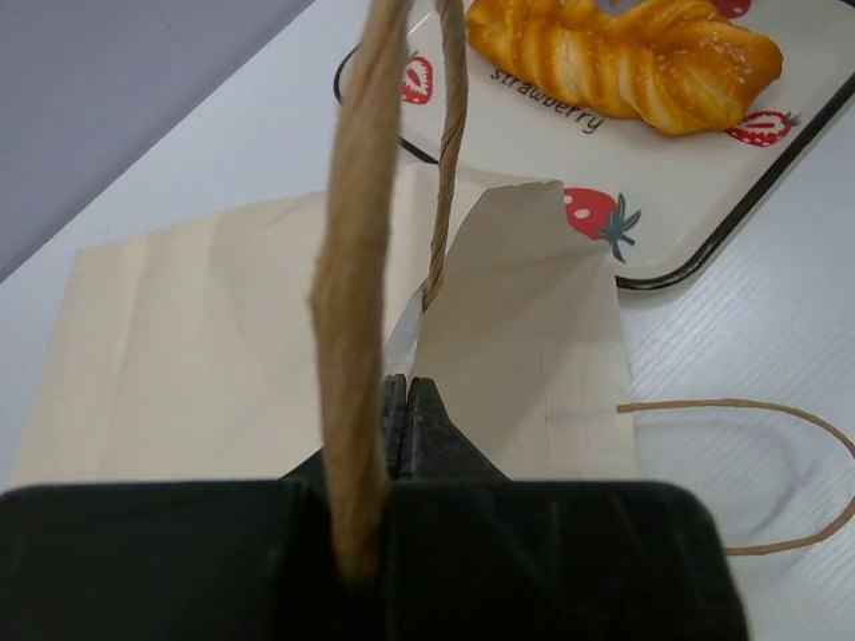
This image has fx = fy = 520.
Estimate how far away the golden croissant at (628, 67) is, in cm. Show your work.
Real size ~ 19.6 cm
Edge pixels: (498, 67), (782, 67)
Apparent size = 782 - 498 = 284 px
Distance = focal length * real size / apparent size = 520 * 19.6 / 284 = 35.9 cm
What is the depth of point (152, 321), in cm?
42.1
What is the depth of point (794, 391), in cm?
29.4
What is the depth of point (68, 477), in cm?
39.8
